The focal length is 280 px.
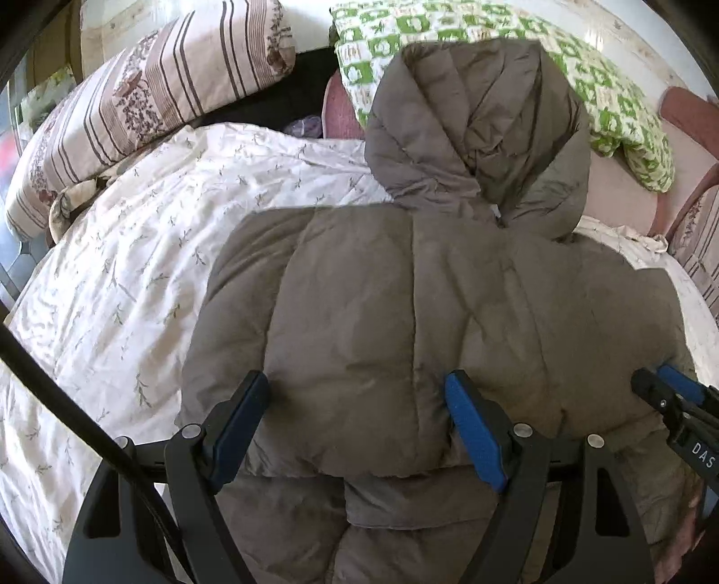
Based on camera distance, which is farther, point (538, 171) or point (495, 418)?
point (538, 171)

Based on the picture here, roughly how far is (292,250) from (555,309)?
168 mm

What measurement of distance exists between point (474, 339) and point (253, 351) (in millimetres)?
105

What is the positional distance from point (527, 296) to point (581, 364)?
0.053 meters

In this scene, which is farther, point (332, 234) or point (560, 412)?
point (332, 234)

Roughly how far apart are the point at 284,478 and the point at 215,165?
16.02 inches

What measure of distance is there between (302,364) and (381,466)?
0.175 ft

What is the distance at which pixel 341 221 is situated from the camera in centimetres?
18.2

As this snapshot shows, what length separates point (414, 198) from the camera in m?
0.263

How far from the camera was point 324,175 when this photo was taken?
34.7cm

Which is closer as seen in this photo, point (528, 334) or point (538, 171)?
point (528, 334)

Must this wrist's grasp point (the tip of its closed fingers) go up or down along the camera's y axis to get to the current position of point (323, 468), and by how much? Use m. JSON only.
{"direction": "down", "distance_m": 0.032}

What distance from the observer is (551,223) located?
24.6 cm

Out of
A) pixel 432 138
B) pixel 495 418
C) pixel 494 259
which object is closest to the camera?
pixel 495 418

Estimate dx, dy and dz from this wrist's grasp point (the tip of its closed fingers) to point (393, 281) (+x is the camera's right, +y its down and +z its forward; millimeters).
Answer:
(18, -44, 11)

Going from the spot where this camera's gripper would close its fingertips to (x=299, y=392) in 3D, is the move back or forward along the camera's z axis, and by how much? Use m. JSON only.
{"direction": "back", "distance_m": 0.024}

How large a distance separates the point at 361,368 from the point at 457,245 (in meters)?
0.104

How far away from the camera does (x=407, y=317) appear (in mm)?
126

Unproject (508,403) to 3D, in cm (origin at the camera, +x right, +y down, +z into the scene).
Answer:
(6.7, 4.5, 10.3)

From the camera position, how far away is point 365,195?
0.332 metres

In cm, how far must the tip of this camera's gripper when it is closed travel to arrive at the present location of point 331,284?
4.7

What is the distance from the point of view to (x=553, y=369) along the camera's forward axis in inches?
4.40

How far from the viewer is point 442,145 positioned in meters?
0.235

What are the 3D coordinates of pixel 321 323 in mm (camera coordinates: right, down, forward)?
(-17, 10, 126)

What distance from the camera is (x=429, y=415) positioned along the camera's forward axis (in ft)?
0.319

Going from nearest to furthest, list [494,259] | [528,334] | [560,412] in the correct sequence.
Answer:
[560,412], [528,334], [494,259]

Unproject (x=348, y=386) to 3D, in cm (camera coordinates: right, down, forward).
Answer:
(-0.4, 3.3, 10.4)
